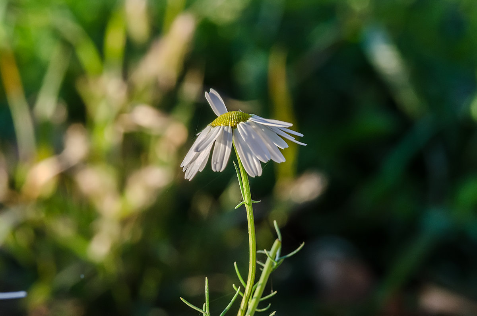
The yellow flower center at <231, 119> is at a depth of 0.16 m.
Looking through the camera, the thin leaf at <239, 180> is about 0.16 m away.
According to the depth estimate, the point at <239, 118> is 0.16 m from the camera.
